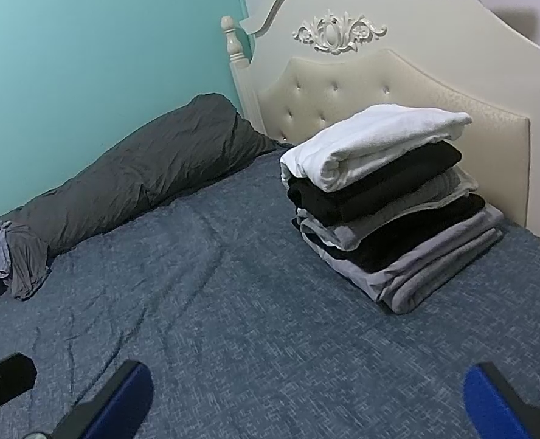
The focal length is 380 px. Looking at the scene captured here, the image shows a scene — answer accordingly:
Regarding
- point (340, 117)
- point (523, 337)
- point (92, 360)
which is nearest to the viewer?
point (523, 337)

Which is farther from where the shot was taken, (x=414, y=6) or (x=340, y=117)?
(x=340, y=117)

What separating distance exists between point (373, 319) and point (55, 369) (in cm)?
61.2

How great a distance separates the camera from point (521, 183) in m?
0.584

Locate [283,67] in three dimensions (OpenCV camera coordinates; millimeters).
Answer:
(36, -509, 1197)

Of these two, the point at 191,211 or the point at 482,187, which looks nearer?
the point at 482,187

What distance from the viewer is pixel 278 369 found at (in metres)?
0.495

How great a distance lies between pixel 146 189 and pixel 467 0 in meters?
1.106

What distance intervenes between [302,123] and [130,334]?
0.862 metres

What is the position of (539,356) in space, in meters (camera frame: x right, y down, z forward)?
(0.333, 0.165, 0.359)

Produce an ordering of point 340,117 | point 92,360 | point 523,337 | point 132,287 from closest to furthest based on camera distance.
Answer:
point 523,337, point 92,360, point 132,287, point 340,117

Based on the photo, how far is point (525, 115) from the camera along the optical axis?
1.771ft

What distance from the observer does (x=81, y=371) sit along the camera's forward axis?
23.65 inches

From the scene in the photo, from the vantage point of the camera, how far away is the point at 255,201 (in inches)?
42.19

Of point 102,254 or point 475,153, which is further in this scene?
point 102,254

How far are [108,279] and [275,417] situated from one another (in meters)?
0.632

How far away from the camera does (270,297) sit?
2.151 feet

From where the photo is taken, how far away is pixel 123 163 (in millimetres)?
1290

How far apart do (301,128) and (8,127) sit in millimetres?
1114

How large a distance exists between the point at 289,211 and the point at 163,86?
874 millimetres

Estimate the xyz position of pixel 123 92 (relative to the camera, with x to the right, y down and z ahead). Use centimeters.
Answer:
(-58.6, -50.8, 136.8)

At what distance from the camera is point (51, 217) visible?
3.628ft

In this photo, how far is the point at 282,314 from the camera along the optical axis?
0.602 metres
